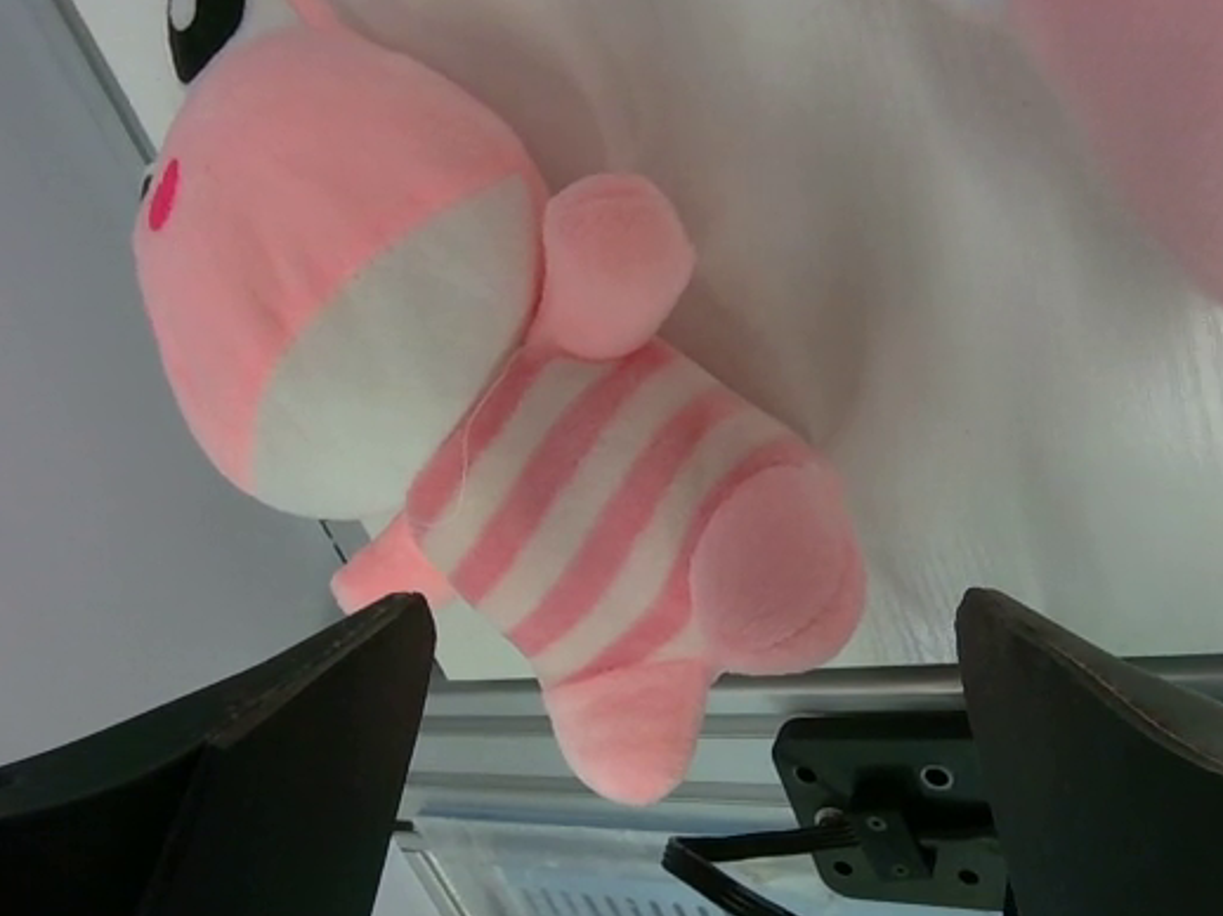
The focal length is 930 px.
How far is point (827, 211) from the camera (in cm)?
20.3
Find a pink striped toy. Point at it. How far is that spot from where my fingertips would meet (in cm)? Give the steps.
Where the fingertips would meet: at (690, 616), depth: about 14.9 cm
Pink striped toy: at (414, 348), depth: about 17.7 cm
Forward = object depth - fingertip depth = 17.7 - 14.9 = 2.8 cm
Right of the fingertips: about -5.3 cm
Down from the fingertips: about -4.8 cm
Total distance = sqrt(forward^2 + right^2 + down^2) = sqrt(2.8^2 + (-5.3)^2 + (-4.8)^2) = 7.7 cm
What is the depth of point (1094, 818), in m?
0.098
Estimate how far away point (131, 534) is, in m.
0.327
